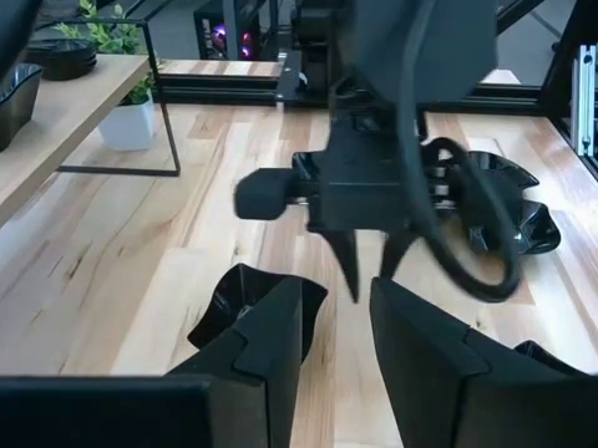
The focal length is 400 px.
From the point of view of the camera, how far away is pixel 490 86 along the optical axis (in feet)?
2.15

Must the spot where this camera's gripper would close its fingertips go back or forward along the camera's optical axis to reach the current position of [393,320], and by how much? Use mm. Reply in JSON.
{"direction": "back", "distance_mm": 23}

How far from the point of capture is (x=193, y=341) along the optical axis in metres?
0.30

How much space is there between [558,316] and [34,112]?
0.47 m

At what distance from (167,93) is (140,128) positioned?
16.0 cm

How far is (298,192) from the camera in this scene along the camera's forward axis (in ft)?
0.96

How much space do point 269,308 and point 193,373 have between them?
2.9cm

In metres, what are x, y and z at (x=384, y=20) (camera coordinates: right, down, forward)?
(0.035, -0.084, 0.167)

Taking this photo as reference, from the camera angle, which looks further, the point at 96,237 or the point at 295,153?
the point at 295,153

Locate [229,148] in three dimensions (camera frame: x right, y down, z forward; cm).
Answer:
(-9.6, -10.4, 56.2)

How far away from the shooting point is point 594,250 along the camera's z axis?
406 mm

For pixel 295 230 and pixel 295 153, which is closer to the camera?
pixel 295 230

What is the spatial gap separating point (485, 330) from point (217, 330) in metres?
0.22

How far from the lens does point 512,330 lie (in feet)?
1.10

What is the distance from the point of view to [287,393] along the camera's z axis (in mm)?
77

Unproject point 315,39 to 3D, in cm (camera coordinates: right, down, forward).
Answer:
(2.4, -26.8, 58.6)

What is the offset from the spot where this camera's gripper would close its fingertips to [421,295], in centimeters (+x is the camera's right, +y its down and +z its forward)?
(10.1, 4.5, 25.7)

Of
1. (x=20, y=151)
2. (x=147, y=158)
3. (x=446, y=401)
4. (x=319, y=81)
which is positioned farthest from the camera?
(x=319, y=81)

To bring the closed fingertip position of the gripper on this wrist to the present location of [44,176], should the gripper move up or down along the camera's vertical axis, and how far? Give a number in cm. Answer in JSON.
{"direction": "up", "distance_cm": 5.3}

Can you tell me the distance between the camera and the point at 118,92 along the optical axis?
0.37 meters

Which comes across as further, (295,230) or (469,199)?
(295,230)

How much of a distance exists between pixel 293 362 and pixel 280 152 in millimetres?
487

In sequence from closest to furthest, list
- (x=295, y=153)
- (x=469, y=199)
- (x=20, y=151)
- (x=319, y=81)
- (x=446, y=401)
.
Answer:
1. (x=446, y=401)
2. (x=469, y=199)
3. (x=20, y=151)
4. (x=295, y=153)
5. (x=319, y=81)

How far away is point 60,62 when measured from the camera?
1.186 feet

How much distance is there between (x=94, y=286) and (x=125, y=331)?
2.65 inches

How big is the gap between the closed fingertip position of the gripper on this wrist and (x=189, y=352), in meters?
0.25

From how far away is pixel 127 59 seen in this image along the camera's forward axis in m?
0.41
